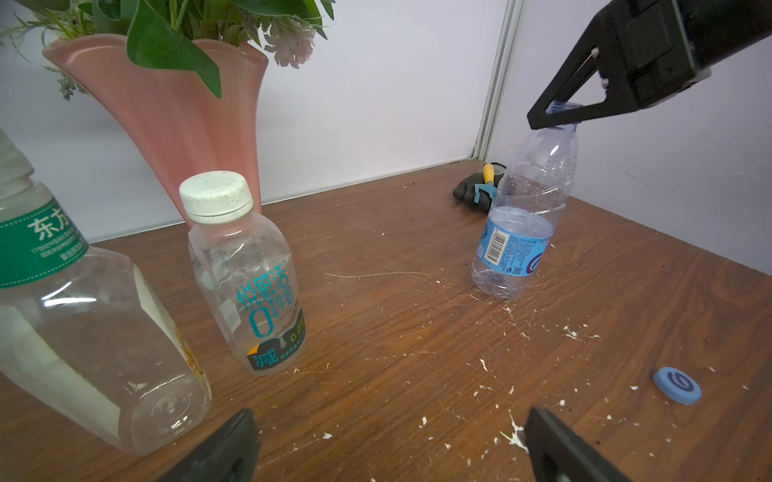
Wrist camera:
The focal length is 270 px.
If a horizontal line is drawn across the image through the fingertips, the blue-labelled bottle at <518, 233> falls above it.
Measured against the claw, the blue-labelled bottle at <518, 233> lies right.
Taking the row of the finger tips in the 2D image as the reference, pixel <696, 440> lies below it.
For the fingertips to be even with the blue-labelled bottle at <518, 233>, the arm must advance 21.1 cm.
